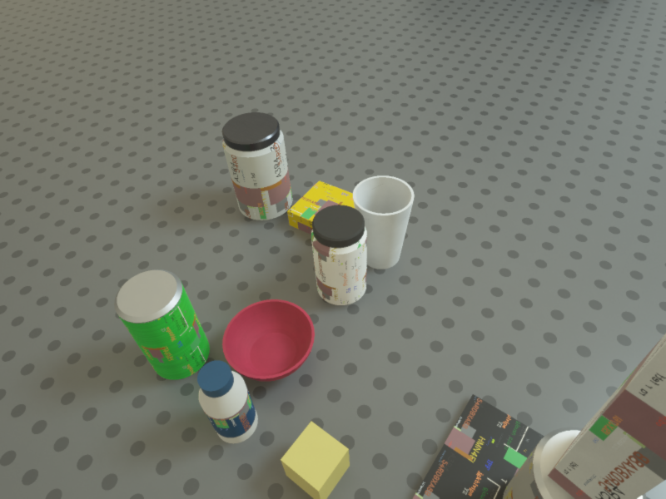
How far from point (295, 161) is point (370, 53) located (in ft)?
1.427

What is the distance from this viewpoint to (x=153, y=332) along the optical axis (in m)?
0.449

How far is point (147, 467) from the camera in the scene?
1.505 feet

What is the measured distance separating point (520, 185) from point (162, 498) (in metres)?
0.637

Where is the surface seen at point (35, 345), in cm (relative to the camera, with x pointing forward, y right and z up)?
(56.4, -36.3, -11.7)

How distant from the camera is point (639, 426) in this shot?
235mm

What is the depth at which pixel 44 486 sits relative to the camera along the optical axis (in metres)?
0.451

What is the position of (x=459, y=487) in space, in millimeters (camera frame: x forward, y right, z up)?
(424, 116, -219)

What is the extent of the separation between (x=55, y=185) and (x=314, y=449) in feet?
2.132

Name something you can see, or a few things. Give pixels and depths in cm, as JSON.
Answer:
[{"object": "jar", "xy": [257, 165], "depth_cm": 61.7}]

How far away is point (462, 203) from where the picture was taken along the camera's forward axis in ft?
2.307

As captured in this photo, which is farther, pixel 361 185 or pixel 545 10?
pixel 545 10

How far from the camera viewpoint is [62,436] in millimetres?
485

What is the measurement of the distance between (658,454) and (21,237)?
797 millimetres

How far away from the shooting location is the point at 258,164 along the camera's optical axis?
24.27 inches

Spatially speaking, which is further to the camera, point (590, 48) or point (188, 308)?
point (590, 48)

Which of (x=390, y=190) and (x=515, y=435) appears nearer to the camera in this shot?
(x=515, y=435)

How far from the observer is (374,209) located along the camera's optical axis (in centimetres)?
61.4
